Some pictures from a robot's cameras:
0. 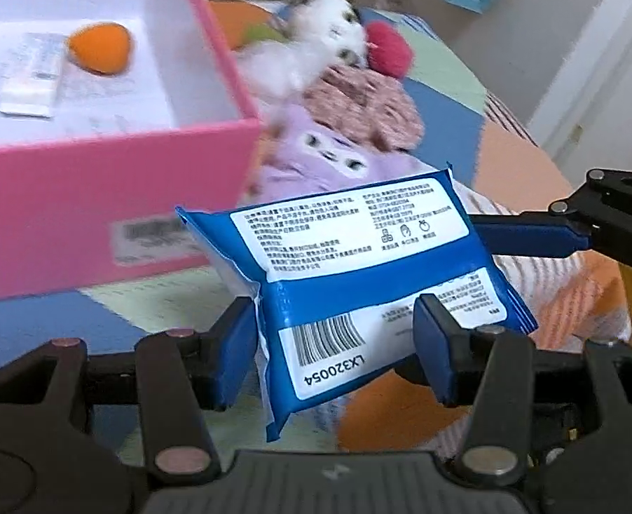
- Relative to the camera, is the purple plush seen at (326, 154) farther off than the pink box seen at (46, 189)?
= Yes
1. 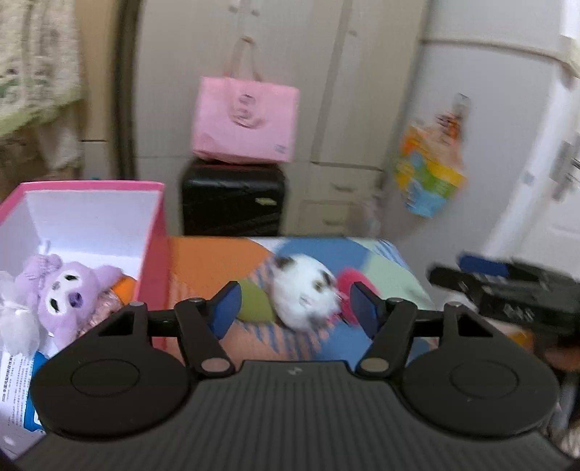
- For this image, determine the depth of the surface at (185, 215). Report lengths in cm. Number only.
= 82.3
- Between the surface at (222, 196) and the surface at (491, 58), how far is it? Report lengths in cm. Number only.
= 98.0
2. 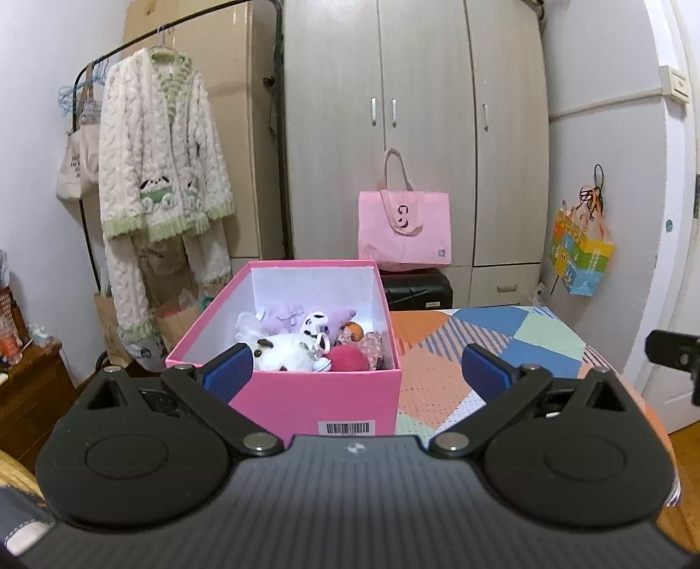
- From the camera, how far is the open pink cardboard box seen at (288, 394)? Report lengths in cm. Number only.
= 25.3
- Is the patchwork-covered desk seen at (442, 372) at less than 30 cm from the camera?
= No
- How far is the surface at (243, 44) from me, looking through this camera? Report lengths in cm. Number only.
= 105.7
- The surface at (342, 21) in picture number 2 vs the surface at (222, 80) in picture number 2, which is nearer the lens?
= surface at (342, 21) in picture number 2
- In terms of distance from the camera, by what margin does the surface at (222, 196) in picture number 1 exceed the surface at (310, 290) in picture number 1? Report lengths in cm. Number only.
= 56.7
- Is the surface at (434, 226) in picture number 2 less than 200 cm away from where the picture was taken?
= Yes
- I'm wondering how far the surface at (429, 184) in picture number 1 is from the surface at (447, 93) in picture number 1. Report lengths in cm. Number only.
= 37.9
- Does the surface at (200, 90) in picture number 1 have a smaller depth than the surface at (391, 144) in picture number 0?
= No
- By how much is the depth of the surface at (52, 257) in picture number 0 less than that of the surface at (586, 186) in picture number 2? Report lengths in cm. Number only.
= 64.0
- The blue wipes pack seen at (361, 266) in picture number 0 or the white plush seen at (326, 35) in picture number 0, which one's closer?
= blue wipes pack
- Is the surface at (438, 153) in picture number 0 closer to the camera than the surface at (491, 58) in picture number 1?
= Yes
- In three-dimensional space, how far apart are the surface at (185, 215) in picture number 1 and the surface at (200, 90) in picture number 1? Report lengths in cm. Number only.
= 40.5
